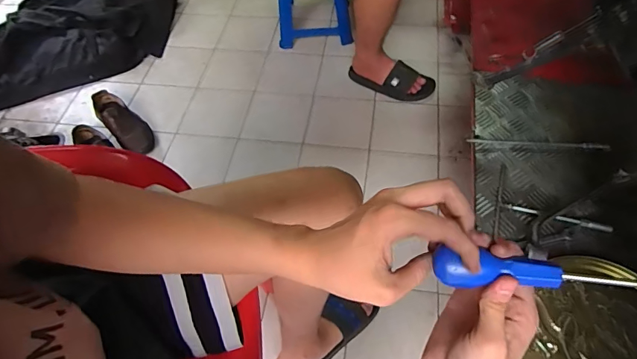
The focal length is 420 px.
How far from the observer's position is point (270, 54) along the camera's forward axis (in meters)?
1.458

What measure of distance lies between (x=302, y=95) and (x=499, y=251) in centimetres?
110.6

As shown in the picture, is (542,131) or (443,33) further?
(443,33)

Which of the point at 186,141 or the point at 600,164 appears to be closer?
the point at 600,164

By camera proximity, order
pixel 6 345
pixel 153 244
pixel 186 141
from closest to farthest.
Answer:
pixel 6 345 < pixel 153 244 < pixel 186 141

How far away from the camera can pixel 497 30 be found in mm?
967

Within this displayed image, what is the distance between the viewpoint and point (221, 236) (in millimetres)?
357

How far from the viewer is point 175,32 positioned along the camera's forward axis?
5.204 ft

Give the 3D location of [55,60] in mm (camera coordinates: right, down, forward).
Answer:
(-921, -420, 1488)

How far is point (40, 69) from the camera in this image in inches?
58.18

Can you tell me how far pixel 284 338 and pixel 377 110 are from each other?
2.483ft

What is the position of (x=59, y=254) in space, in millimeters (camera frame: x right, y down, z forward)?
(-222, 64, 372)

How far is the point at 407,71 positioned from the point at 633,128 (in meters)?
0.661

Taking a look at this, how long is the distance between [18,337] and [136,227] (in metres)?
0.106

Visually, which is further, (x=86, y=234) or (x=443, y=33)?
(x=443, y=33)

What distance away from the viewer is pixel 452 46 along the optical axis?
1.428 m

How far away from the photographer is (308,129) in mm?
1285

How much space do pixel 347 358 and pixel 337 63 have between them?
0.929 metres

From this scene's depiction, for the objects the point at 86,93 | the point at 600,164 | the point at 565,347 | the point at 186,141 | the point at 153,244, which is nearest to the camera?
the point at 153,244

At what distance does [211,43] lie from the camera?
153.2 centimetres

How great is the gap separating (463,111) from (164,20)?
3.662 ft

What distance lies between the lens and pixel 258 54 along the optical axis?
1.462 meters

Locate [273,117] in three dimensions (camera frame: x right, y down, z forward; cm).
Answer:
(-14.4, -19.7, 132.2)
